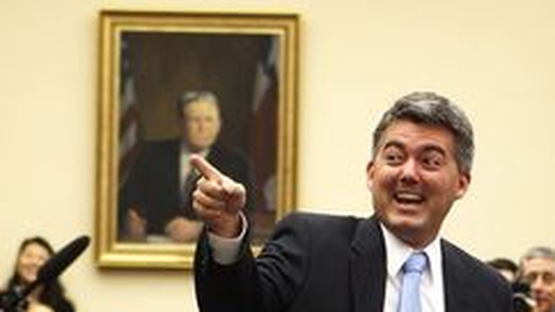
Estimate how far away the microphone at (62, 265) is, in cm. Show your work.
Edges: (30, 291), (87, 235)
Physical size across the view ≈ 22.3 cm
Size in pixels = √((87 − 30)² + (291 − 235)²) = 80 px
Focal length ≈ 2070 px
Distance = focal length × physical size ÷ size in pixels = 2070 × 22.3 ÷ 80 = 577.0 cm
